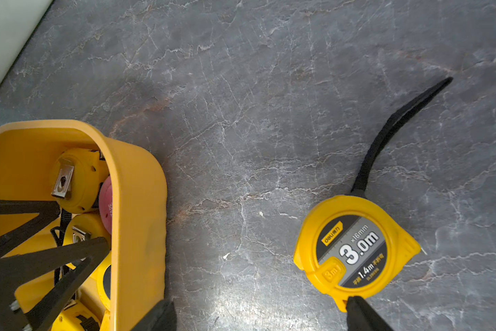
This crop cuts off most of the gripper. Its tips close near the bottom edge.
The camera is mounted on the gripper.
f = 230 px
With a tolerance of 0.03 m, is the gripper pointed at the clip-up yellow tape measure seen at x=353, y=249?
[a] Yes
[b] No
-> b
